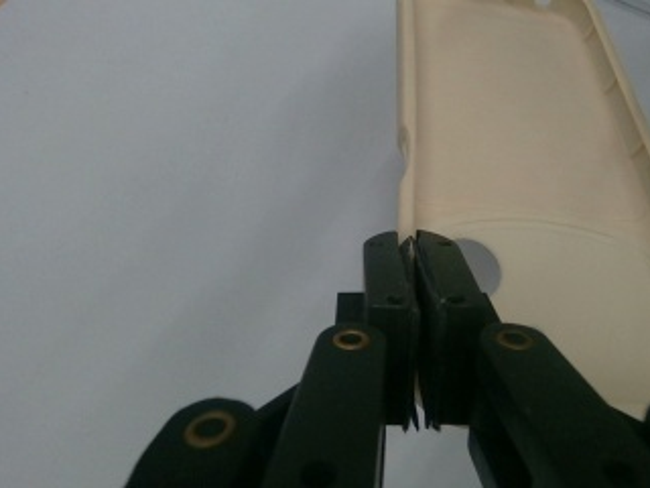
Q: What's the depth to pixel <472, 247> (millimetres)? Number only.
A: 105
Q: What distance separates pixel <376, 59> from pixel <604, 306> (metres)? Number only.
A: 0.203
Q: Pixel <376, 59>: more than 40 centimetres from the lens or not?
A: nope
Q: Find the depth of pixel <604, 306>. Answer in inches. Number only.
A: 3.7
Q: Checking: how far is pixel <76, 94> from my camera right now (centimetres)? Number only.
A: 27.5
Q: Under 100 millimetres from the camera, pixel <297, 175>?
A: nope
